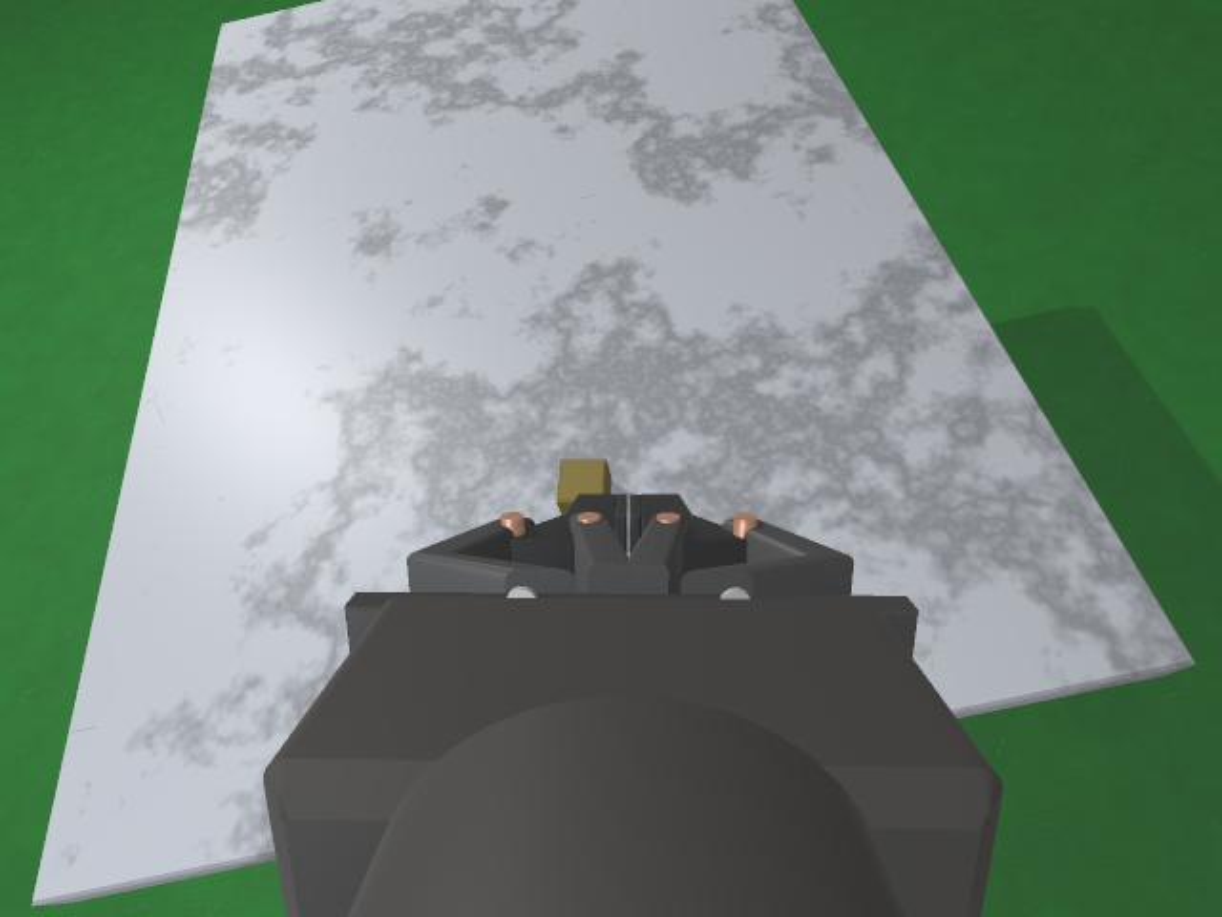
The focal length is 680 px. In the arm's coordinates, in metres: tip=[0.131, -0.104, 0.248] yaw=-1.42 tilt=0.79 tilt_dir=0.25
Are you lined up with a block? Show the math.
Block: at (581, 480)
Spot straight below the gripper: (672, 706)
Gap right in the image ≈ -0.048 m
Gap up in the image ≈ 0.122 m
Image right, in the arm's axes = (cos(yaw), sin(yaw)) = (cos(-1.42), sin(-1.42)) = (0.150, -0.989)
Image up, in the arm's axes = (-sin(yaw), cos(yaw)) = (0.989, 0.150)
Move = gap right · image right + gap up · image up = -0.048 · (0.150, -0.989) + 0.122 · (0.989, 0.150) = (0.113, 0.066) m
New position = tip + move = (0.131, -0.104) + (0.113, 0.066) = (0.244, -0.038) m
Length of the move = √(0.113² + 0.066²) = 0.131 m
Lined up (within 0.02 m)? 0.131 ≥ 0.02, so no
